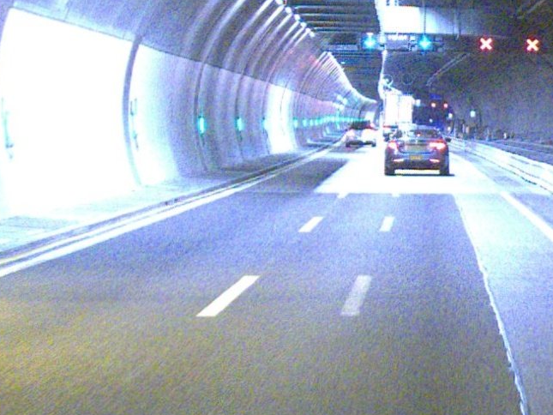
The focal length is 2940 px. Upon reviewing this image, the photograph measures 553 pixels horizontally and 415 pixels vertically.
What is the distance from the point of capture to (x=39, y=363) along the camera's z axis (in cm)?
1871

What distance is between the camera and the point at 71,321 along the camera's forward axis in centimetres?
2242

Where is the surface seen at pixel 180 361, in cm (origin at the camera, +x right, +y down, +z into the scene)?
(-61, 98, 1889)

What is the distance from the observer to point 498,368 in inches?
718

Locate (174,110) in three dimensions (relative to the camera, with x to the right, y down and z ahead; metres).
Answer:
(-2.30, -2.19, 66.73)

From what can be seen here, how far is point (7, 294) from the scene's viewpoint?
25833 millimetres

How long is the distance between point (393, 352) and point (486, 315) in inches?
154

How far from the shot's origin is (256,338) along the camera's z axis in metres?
20.6

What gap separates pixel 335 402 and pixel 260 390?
107 centimetres

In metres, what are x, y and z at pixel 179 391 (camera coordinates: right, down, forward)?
(-0.55, 1.04, 16.79)

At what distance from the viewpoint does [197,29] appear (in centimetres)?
6808

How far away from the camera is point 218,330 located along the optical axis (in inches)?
846

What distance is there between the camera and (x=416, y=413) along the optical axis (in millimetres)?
15633

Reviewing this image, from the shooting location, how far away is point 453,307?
80.6 feet
